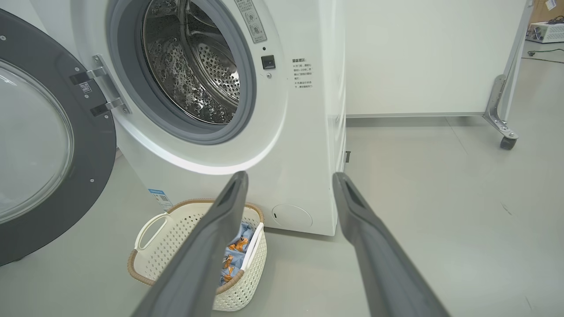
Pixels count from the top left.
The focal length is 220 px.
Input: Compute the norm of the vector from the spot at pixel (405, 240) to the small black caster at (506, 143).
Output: Around 599mm.
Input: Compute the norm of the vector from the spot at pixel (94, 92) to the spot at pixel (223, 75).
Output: Around 381mm.
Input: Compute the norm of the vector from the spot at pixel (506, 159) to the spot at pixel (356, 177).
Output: Around 513mm.
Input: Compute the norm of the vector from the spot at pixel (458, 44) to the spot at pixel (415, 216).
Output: Around 636mm.
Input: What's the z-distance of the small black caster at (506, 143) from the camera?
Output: Maybe 743mm.
